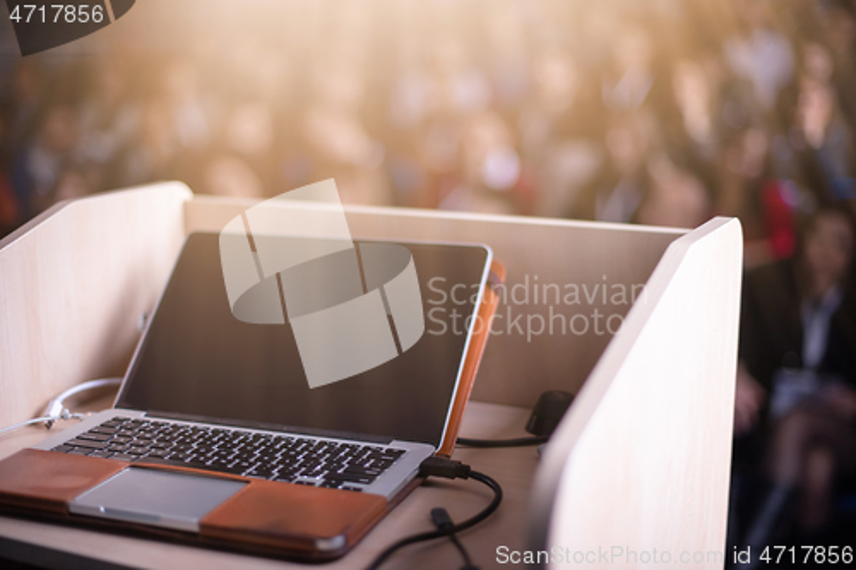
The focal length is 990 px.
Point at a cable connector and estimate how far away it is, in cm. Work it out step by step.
Location: (444, 468)
Endpoints: (420, 466), (468, 471)
Span in pixels = √((468 − 420)² + (471 − 466)²) = 48 px
Actual span ≈ 3.5 cm
Distance from the camera = focal length × actual span / span in pixels = 990 × 3.5 / 48 = 72.2 cm
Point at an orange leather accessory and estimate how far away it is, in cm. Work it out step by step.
Location: (473, 356)
Endpoints: (444, 456), (500, 264)
Span in pixels = √((500 − 444)² + (456 − 264)²) = 200 px
Actual span ≈ 16.2 cm
Distance from the camera = focal length × actual span / span in pixels = 990 × 16.2 / 200 = 80.2 cm
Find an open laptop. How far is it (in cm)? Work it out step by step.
Location: (271, 401)
Endpoints: (38, 449), (469, 343)
Span in pixels = √((469 − 38)² + (449 − 343)²) = 444 px
Actual span ≈ 35.0 cm
Distance from the camera = focal length × actual span / span in pixels = 990 × 35.0 / 444 = 78.0 cm
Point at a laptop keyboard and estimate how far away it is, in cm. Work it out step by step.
Location: (235, 452)
Endpoints: (53, 449), (389, 466)
Span in pixels = √((389 − 53)² + (466 − 449)²) = 336 px
Actual span ≈ 24.6 cm
Distance from the camera = focal length × actual span / span in pixels = 990 × 24.6 / 336 = 72.5 cm
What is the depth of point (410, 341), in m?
0.805
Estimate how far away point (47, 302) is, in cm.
84.5
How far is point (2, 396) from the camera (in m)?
0.807
